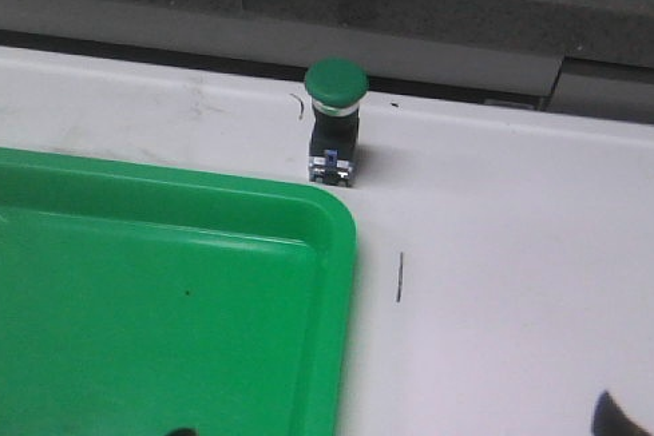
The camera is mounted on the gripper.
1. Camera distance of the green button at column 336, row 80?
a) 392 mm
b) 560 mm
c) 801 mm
a
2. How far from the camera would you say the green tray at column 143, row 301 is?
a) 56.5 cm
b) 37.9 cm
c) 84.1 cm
b
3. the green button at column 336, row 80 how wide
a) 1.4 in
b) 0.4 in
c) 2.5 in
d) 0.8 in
a
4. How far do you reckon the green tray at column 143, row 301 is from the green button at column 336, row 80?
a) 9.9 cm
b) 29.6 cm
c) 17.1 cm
c
